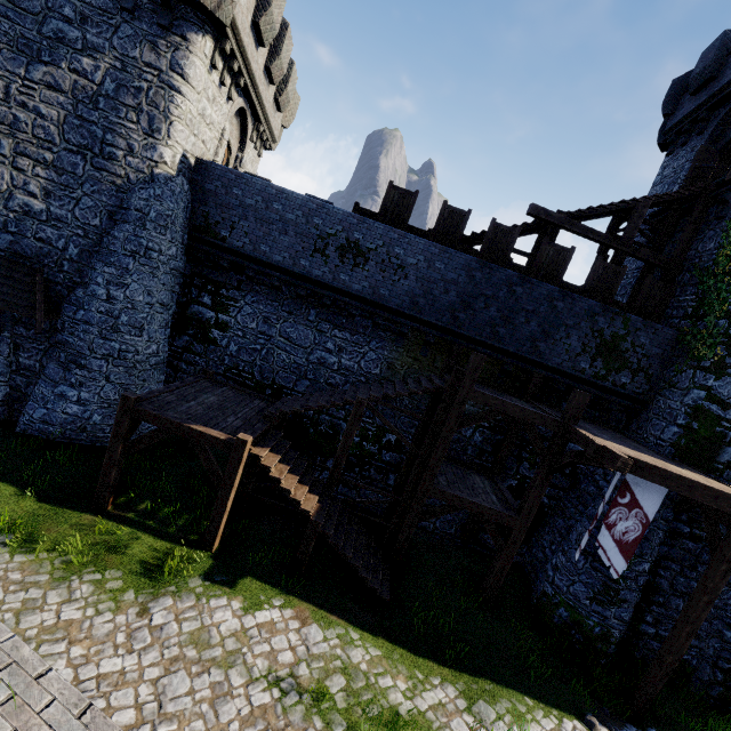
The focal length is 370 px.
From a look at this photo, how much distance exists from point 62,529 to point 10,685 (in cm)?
842

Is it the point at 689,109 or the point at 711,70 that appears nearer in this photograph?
the point at 711,70

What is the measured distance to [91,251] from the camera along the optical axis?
454 inches

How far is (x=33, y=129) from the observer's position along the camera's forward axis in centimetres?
1073

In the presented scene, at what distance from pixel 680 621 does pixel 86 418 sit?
679 inches

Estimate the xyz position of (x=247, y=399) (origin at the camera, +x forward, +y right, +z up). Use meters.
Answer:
(12.05, -3.90, -1.11)

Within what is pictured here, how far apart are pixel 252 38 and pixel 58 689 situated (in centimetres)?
1726

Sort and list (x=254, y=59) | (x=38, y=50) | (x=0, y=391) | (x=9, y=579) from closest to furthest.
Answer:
(x=9, y=579)
(x=38, y=50)
(x=0, y=391)
(x=254, y=59)

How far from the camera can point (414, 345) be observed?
537 inches

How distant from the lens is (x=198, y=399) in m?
10.7

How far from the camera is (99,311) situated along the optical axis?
11242mm

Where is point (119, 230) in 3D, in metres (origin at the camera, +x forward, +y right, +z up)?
(11.28, -7.60, 4.18)

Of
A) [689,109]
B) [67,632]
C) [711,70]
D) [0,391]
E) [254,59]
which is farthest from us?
[689,109]

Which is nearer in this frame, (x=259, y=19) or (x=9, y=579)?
(x=9, y=579)

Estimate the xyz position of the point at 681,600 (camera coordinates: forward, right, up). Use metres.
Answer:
(10.52, 9.09, -6.76)

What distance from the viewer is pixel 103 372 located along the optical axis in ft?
37.8

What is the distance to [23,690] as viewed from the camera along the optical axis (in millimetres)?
2156

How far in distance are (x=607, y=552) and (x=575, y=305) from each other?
7674 millimetres

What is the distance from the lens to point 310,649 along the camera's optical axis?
771 centimetres

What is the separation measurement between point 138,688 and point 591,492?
13.3m

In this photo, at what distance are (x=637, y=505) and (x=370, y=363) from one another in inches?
347

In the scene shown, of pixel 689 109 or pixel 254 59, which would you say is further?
pixel 689 109

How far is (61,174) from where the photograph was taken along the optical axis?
434 inches
